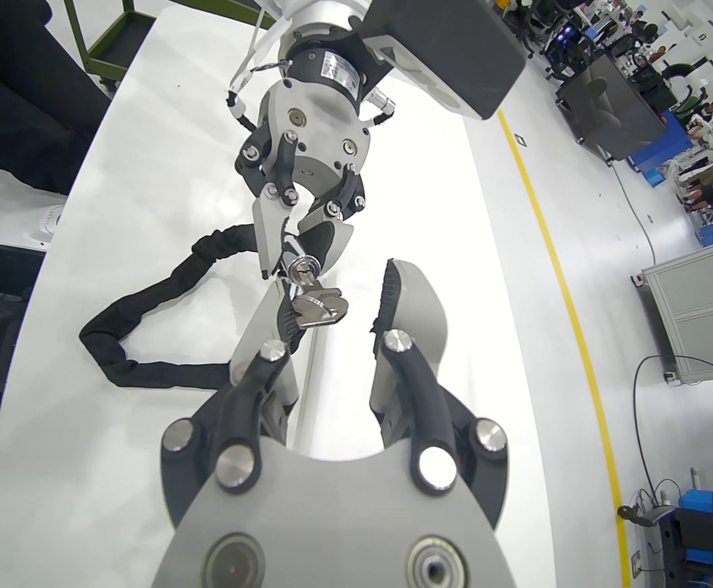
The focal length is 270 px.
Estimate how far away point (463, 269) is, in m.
0.425
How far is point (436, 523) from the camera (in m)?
0.048
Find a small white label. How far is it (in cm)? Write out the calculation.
Pixel: (335, 68)
Edge pixels: (323, 60), (359, 86)
Apparent size = √((359 − 323)² + (86 − 60)²) = 44 px
Real size ≈ 2.9 cm
Depth = focal length × real size ÷ apparent size = 270 × 2.9 ÷ 44 = 17.8 cm
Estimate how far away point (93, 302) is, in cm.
24.8
